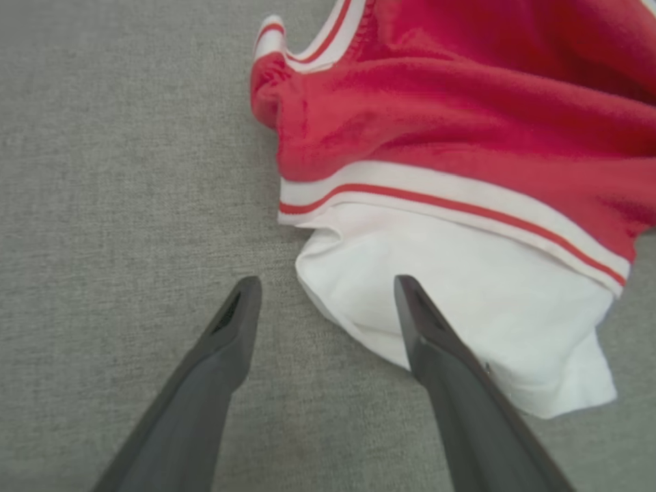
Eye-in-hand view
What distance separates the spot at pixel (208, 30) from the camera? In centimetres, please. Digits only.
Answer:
16.5
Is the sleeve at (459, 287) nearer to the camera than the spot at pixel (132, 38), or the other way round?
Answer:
sleeve at (459, 287)
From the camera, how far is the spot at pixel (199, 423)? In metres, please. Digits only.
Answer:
0.065
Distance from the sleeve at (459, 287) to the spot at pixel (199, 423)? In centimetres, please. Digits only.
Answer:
9.6
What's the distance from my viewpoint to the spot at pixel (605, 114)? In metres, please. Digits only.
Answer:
0.131
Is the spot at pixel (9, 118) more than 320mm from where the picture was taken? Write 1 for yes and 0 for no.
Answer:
0
